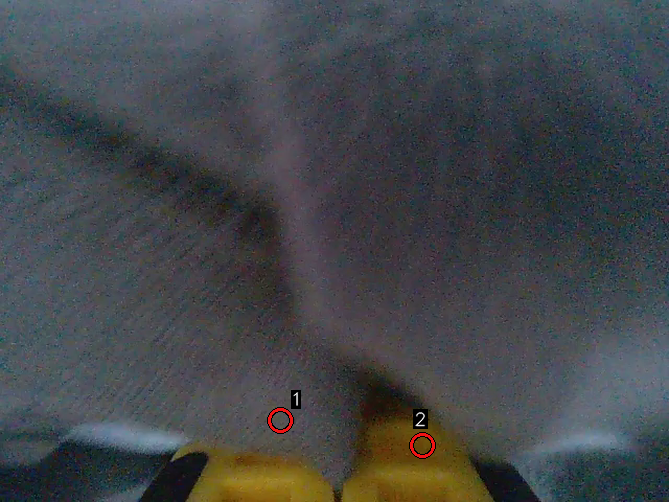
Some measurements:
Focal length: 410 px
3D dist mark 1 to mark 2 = 2.4cm
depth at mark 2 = 6.6cm
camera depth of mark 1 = 5.8cm
